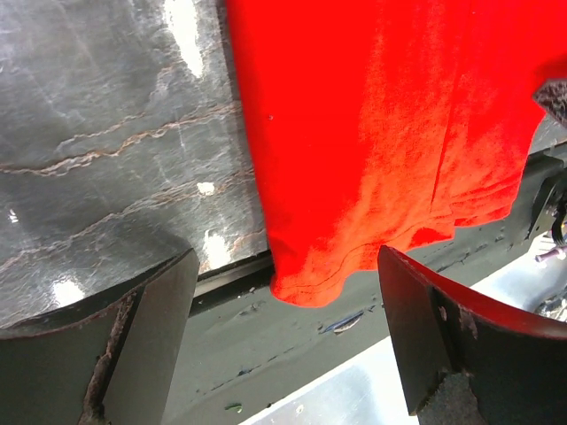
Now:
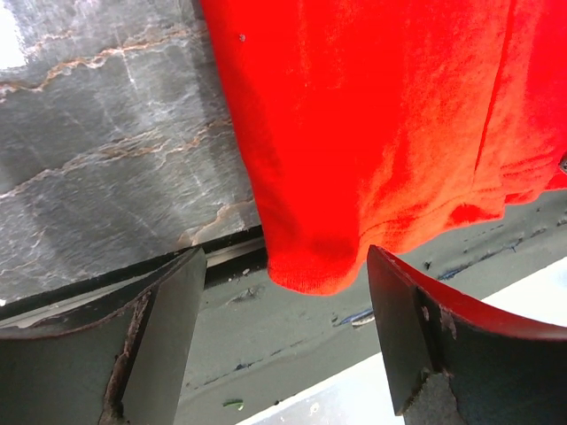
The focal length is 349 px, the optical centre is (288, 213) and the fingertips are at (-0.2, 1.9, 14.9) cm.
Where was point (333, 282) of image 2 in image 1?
[324, 295]
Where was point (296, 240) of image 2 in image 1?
[296, 262]
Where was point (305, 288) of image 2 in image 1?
[302, 301]
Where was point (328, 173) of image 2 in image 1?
[322, 209]
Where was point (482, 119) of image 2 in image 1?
[436, 164]
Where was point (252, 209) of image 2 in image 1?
[260, 238]
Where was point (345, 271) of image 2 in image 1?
[334, 286]
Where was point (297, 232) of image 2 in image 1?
[297, 255]
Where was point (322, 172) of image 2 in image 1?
[318, 209]
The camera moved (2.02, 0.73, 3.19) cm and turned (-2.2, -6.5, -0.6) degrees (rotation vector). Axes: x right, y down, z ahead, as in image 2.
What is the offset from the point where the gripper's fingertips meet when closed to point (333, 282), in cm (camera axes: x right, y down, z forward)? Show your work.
In image 1: (324, 295)
Lens distortion: small
Without the rotation = (324, 295) rotated by (2.2, 6.5, 0.6) degrees = (363, 283)
Disparity in x = 363 - 333 = 30 px
Pixels from centre = 363 - 288 = 75 px
Depth = (focal length · move right - pixels from centre · move ahead) / disparity = (349 · 2.02 - 75 · 3.19) / 30 = (704.98 - 239.25) / 30 = 465.73 / 30 = 15.5 cm
Right of the camera = (x - centre x) · depth / focal length = (333 - 288) · 15.5 / 349 = 2.0 cm
Down from the camera = (y - centre y) · depth / focal length = (282 - 213) · 15.5 / 349 = 3.1 cm
Offset = (right, down, depth) - fingertips = (2.0, 3.1, 15.5) - (-0.2, 1.9, 14.9) = (2.2, 1.2, 0.6) cm
Between the fingers? maybe
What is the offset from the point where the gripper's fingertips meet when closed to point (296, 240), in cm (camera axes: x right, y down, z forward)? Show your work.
In image 1: (296, 262)
Lens distortion: small
Without the rotation = (296, 262) rotated by (2.2, 6.5, 0.6) degrees = (335, 249)
Disparity in x = 335 - 296 = 39 px
Pixels from centre = 335 - 288 = 47 px
Depth = (focal length · move right - pixels from centre · move ahead) / disparity = (349 · 2.02 - 47 · 3.19) / 39 = (704.98 - 149.93) / 39 = 555.05 / 39 = 14.2 cm
Right of the camera = (x - centre x) · depth / focal length = (296 - 288) · 14.2 / 349 = 0.3 cm
Down from the camera = (y - centre y) · depth / focal length = (240 - 213) · 14.2 / 349 = 1.1 cm
Offset = (right, down, depth) - fingertips = (0.3, 1.1, 14.2) - (-0.2, 1.9, 14.9) = (0.5, -0.8, -0.7) cm
Between the fingers? maybe
